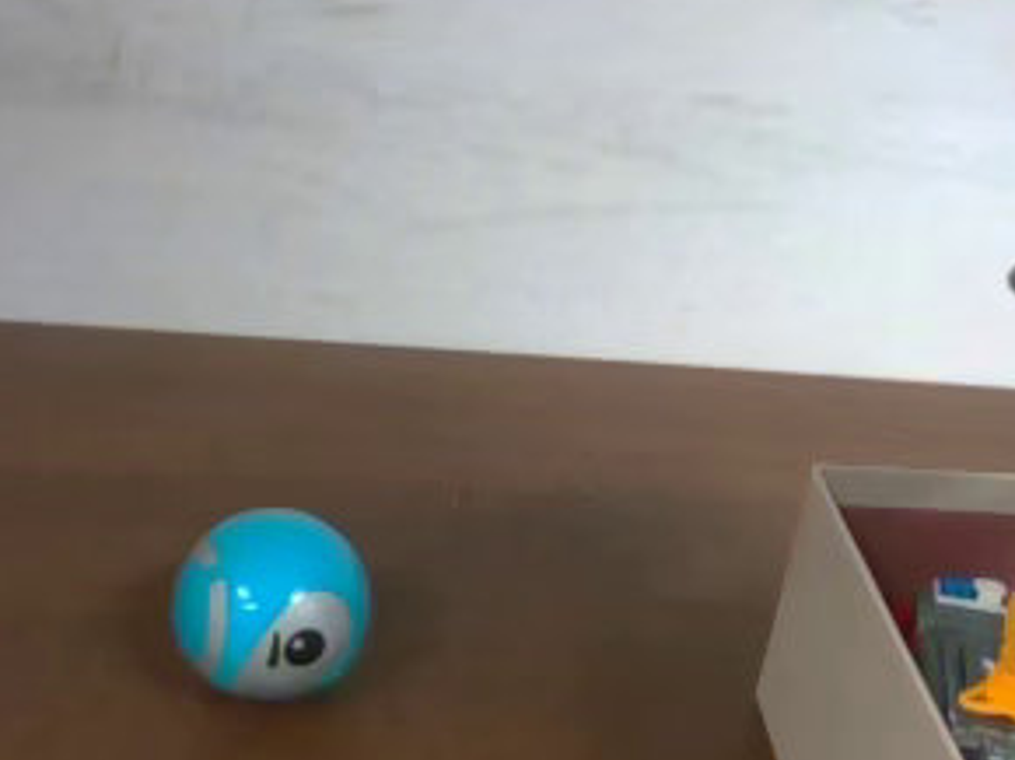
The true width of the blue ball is 58 millimetres.
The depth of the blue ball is 330 millimetres.
